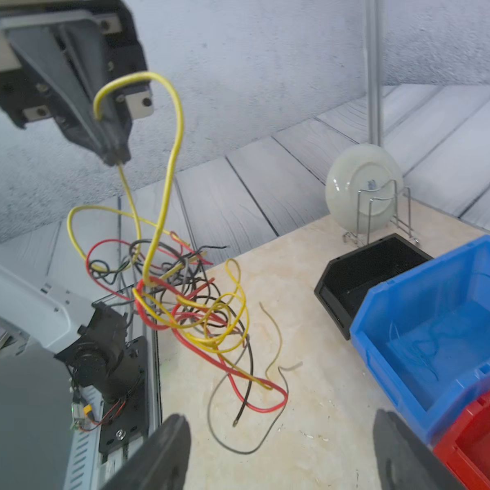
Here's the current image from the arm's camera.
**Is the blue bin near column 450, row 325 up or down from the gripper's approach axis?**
down

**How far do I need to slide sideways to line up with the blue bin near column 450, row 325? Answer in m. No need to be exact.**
right: 0.25 metres

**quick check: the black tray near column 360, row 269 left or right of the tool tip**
right

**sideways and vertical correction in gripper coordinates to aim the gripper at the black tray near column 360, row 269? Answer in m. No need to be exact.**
right: 0.14 metres / down: 0.15 metres

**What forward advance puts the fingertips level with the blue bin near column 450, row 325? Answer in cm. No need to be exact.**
around 27 centimetres

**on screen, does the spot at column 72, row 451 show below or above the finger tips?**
below

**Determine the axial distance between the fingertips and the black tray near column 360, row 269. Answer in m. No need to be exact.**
around 0.39 metres

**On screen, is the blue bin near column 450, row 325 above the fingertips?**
yes

